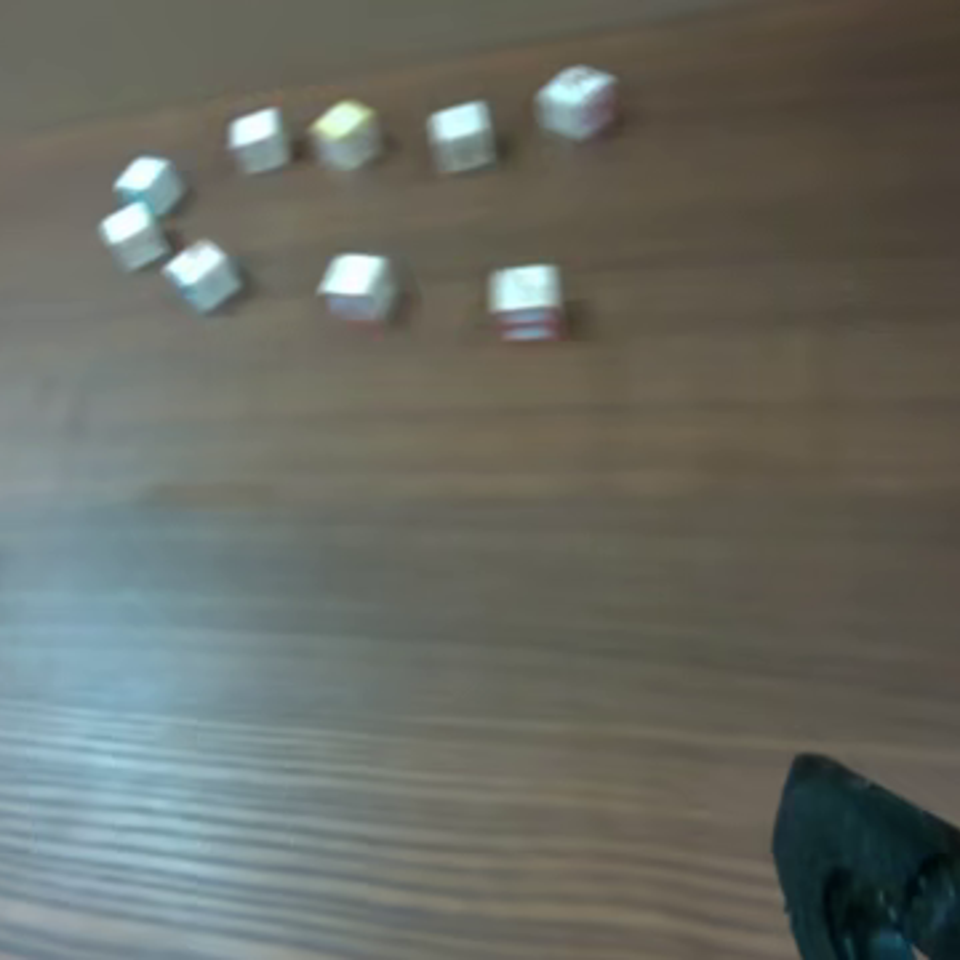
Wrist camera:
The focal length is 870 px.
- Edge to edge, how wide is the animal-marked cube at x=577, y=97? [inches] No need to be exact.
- About 2 in.
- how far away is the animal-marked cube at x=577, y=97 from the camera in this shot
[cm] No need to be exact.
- About 55 cm.
